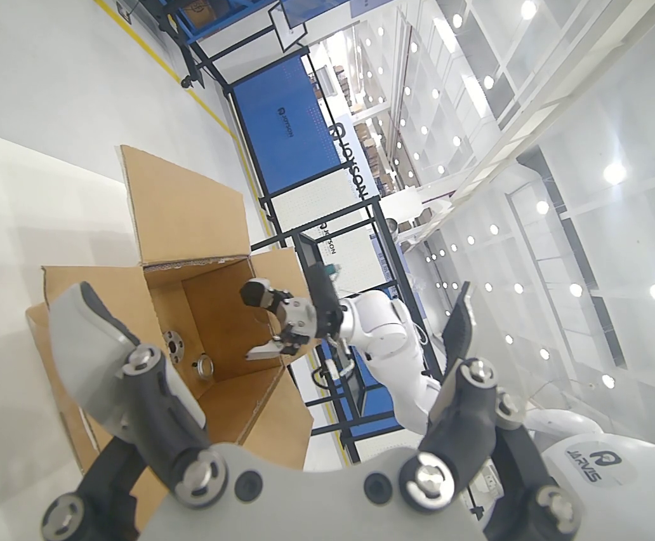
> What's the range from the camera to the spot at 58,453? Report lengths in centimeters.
28.0cm
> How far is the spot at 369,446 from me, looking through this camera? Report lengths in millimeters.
3140mm
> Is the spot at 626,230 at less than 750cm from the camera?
Yes
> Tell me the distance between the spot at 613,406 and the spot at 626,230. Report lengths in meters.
2.648m
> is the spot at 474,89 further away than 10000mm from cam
No
